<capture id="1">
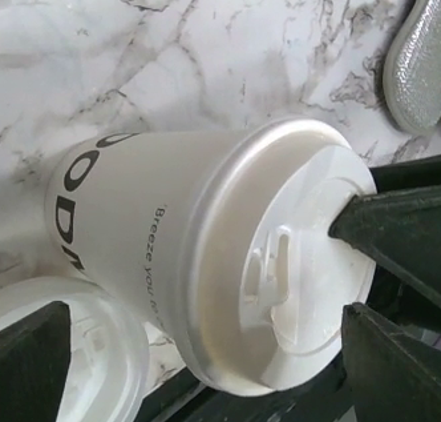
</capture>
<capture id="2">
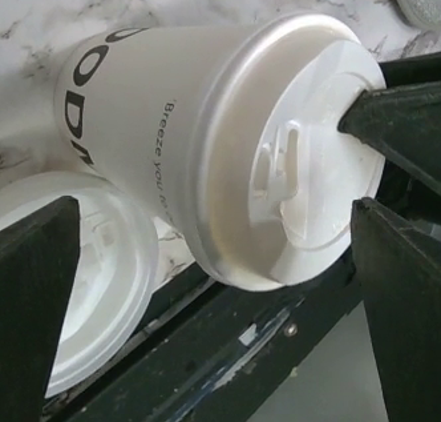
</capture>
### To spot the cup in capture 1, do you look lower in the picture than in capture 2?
Yes

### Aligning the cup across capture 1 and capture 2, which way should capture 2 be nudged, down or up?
Down

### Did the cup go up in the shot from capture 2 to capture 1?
No

